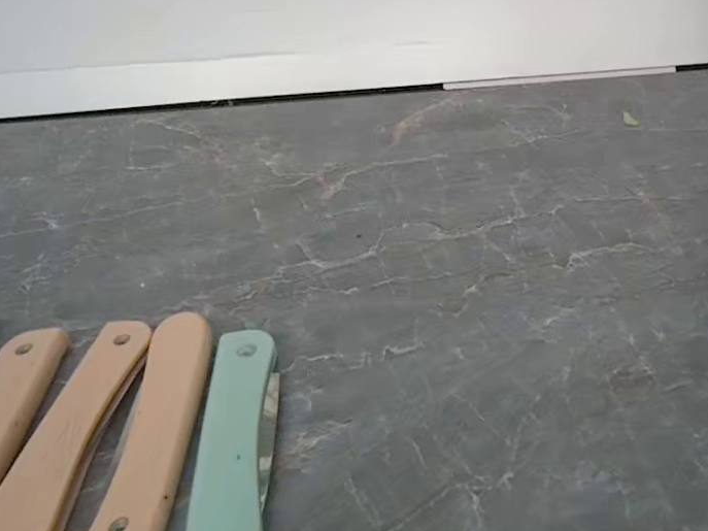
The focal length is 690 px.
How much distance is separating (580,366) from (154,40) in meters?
0.387

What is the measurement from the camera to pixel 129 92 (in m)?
0.531

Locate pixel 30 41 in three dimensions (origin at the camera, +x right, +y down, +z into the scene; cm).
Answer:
(-21.4, -14.7, 52.3)

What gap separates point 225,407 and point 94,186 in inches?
7.76

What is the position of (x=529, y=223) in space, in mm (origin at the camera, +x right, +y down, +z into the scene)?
(89, -20, 338)

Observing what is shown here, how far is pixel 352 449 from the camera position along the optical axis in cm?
25.5

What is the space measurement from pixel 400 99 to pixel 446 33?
0.274ft

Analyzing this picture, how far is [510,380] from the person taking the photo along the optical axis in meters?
0.267

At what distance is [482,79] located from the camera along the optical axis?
521 millimetres

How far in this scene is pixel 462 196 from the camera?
36.5cm

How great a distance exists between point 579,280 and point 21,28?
0.420 metres

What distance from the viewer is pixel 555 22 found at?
0.495m

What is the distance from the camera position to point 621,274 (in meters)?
0.300

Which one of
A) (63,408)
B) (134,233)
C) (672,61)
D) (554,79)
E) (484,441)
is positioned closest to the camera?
(484,441)

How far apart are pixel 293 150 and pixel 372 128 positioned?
0.049 metres

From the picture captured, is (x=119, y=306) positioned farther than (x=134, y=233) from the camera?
No

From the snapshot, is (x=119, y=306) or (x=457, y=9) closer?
(x=119, y=306)

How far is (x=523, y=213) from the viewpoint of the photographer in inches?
13.57

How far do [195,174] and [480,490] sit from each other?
25.0 cm

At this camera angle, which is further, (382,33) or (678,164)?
(382,33)

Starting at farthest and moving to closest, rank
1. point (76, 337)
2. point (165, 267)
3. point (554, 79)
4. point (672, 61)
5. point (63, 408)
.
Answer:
point (672, 61), point (554, 79), point (165, 267), point (76, 337), point (63, 408)

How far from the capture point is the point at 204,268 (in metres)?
0.346

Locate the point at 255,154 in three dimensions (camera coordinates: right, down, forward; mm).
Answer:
(-53, -62, 423)
